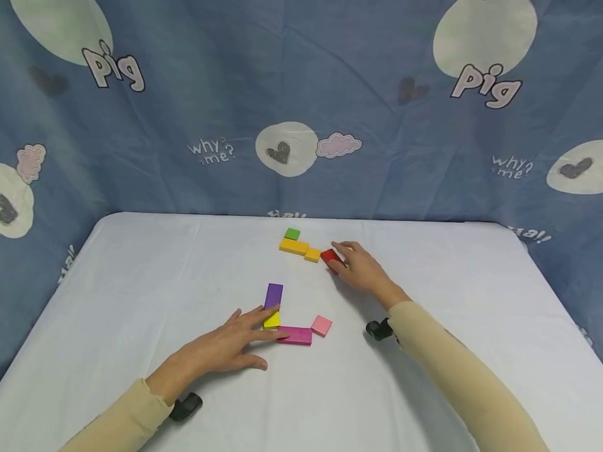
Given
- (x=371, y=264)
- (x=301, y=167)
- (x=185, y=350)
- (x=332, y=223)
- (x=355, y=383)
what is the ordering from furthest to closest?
(x=332, y=223) → (x=301, y=167) → (x=371, y=264) → (x=355, y=383) → (x=185, y=350)

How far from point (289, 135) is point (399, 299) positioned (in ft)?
1.219

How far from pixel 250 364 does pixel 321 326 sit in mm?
140

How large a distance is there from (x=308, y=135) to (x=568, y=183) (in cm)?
54.4

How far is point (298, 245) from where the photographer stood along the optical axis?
676 millimetres

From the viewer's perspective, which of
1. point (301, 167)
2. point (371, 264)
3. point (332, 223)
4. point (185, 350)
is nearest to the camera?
point (185, 350)

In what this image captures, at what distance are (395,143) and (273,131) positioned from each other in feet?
0.816

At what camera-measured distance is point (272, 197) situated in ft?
2.282

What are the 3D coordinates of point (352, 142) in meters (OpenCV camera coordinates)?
(0.100, -0.184, 0.605)

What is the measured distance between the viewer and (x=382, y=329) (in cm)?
50.7

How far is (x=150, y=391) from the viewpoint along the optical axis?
0.382 meters

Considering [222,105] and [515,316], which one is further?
[515,316]

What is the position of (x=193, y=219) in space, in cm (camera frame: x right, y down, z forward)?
(-25.4, -1.7, 70.9)

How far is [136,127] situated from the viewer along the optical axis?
55.5cm

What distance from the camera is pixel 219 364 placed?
1.434 feet

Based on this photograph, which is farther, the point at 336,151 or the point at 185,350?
the point at 336,151

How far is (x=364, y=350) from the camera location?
0.536 meters

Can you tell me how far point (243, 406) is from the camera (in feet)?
1.498

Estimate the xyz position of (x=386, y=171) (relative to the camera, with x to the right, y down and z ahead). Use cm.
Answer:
(18.5, -13.3, 66.7)

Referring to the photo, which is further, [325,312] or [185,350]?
[325,312]

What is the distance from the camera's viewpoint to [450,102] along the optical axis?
21.83 inches

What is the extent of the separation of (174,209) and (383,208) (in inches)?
19.88

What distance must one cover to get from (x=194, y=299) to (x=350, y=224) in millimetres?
396
